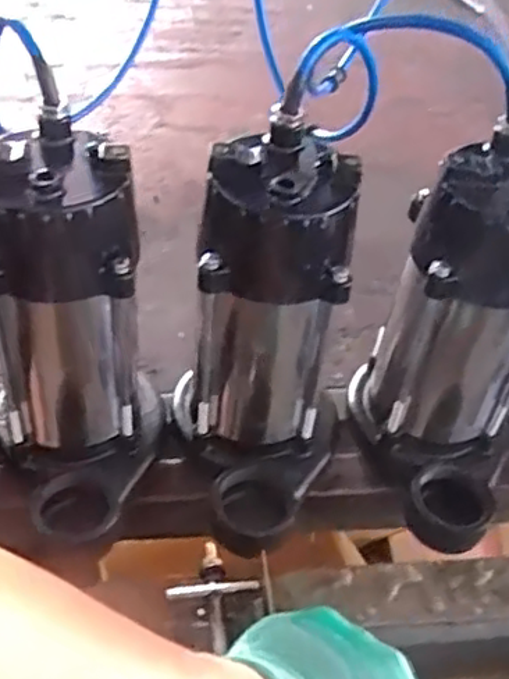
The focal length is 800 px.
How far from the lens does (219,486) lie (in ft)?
1.73

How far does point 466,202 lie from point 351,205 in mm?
66

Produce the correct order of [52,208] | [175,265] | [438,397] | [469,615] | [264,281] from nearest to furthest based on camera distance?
[52,208] < [264,281] < [469,615] < [438,397] < [175,265]

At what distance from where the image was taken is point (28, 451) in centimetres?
53.3

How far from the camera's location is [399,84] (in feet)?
2.98

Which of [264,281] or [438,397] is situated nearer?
[264,281]

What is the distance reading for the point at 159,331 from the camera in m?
0.67

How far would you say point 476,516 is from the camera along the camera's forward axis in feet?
1.75

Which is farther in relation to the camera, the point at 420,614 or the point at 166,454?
the point at 166,454

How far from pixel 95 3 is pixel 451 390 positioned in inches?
33.44

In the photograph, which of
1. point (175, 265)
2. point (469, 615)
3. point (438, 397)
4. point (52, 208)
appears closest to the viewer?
point (52, 208)

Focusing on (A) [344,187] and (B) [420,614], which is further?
(B) [420,614]

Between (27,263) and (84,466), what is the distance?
6.59 inches

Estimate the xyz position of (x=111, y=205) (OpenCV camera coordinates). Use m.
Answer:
(-0.075, -0.071, 0.419)

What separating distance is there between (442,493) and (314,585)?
113mm

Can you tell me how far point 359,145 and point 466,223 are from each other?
1.734 feet

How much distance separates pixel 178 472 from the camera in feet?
1.86

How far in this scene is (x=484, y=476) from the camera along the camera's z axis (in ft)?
1.84

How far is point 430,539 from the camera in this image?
0.56 meters

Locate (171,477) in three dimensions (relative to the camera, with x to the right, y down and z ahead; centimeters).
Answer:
(-5.9, 9.9, 56.8)

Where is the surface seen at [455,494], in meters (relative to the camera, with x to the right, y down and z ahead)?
(0.137, 0.106, 0.549)

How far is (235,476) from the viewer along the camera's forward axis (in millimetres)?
529

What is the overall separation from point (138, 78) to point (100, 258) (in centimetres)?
58.9
